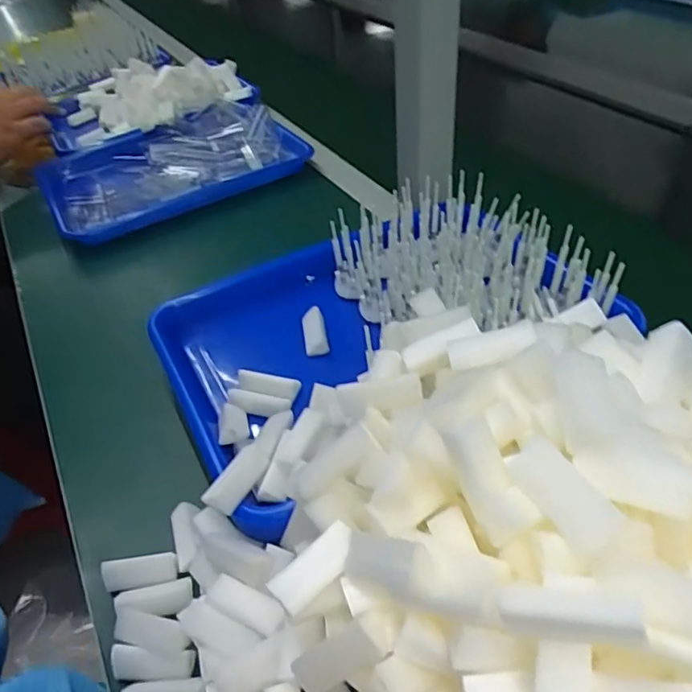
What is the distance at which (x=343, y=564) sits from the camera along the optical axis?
24.8 cm

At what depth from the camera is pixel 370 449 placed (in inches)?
11.10

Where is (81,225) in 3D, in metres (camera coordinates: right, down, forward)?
(-0.331, -0.149, 0.713)

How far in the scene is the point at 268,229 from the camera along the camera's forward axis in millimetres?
716

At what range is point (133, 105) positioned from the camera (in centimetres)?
95.2

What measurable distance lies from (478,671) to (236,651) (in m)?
0.136

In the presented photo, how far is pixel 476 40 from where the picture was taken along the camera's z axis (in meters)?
1.226

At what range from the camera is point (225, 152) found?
790 mm

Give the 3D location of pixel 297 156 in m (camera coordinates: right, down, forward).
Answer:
(-0.065, -0.248, 0.760)

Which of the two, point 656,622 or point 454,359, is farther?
point 454,359

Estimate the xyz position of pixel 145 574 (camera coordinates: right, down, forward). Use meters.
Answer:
(-0.130, 0.149, 0.355)

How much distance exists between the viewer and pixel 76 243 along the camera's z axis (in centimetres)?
68.8

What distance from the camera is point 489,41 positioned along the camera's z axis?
1235 millimetres

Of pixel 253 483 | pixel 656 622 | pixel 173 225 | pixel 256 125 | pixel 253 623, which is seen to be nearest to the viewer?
pixel 656 622

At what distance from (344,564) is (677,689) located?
129mm

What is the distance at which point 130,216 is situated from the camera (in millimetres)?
709

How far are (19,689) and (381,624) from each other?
171 millimetres

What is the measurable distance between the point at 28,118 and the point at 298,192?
0.414 m

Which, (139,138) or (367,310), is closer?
(367,310)

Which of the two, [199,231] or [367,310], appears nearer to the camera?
[367,310]

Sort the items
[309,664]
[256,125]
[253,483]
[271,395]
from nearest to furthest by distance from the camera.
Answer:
1. [309,664]
2. [253,483]
3. [271,395]
4. [256,125]

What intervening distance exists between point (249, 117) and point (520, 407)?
748 millimetres
